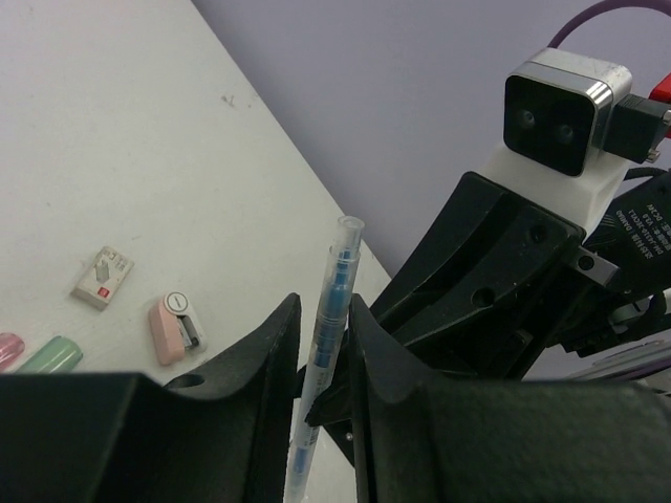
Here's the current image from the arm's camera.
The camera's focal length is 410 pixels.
| farther object (pixel (525, 215) | pixel (620, 31)) | Pixel (620, 31). |
| viewer distance to pixel (488, 396) | 4 cm. |
| pixel (525, 215) / pixel (46, 204) distance | 41 cm. |
| pixel (407, 151) range from camera | 72 cm. |
